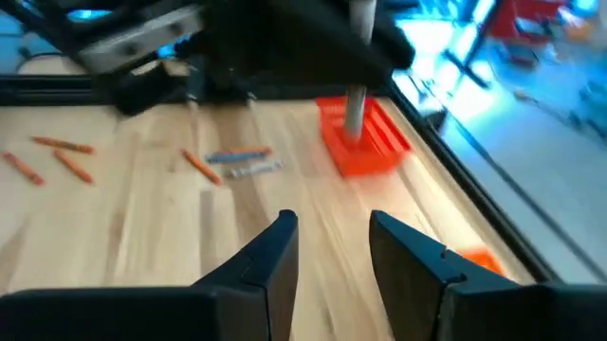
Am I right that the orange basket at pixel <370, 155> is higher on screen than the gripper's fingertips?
yes

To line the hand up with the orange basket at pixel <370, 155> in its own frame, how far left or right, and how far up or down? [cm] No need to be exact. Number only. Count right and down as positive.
[8, 8]

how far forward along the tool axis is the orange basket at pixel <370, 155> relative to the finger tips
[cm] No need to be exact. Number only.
34

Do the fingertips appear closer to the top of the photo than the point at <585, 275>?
yes

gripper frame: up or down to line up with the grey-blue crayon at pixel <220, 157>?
down

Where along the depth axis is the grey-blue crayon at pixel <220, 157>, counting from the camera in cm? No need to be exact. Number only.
48

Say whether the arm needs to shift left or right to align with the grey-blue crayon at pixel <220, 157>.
left

